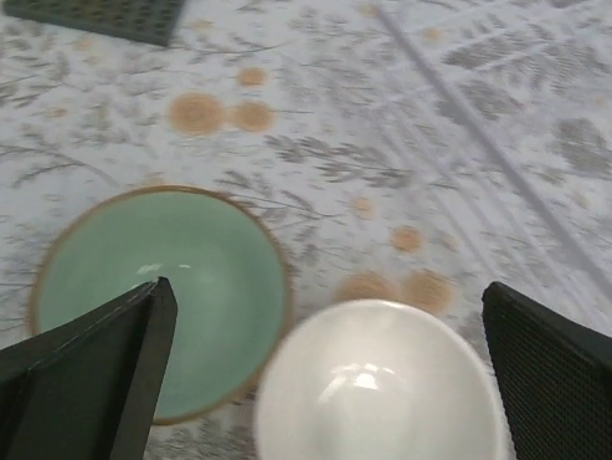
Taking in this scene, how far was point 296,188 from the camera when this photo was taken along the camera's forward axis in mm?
367

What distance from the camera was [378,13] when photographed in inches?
18.30

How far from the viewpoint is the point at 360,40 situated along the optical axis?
44.5cm

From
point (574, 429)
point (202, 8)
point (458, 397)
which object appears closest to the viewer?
point (574, 429)

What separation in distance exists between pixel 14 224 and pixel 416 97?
0.298 m

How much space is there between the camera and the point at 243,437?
28.9 cm

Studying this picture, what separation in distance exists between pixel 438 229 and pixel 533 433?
0.861 feet

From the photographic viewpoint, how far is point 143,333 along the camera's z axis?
0.128 metres

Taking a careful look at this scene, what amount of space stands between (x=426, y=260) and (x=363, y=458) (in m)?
0.130

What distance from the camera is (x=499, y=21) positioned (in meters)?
0.477

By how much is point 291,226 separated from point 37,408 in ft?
0.892

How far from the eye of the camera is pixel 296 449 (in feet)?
0.889

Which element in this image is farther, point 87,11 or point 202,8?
point 202,8

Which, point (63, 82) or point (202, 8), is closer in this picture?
point (63, 82)

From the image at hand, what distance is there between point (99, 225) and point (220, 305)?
3.07 inches

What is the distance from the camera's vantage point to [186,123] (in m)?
0.384

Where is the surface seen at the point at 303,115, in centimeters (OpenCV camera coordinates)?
(-0.1, -8.6, 39.9)

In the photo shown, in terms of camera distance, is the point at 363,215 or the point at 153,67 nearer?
the point at 363,215

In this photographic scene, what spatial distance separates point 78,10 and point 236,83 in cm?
13.3

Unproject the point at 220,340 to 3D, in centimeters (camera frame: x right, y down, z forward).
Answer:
(-4.6, 5.9, 29.3)

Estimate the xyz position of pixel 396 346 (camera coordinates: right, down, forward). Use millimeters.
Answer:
(49, 62, 286)

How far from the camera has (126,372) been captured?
0.118 meters

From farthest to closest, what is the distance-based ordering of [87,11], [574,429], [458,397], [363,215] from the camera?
[87,11], [363,215], [458,397], [574,429]
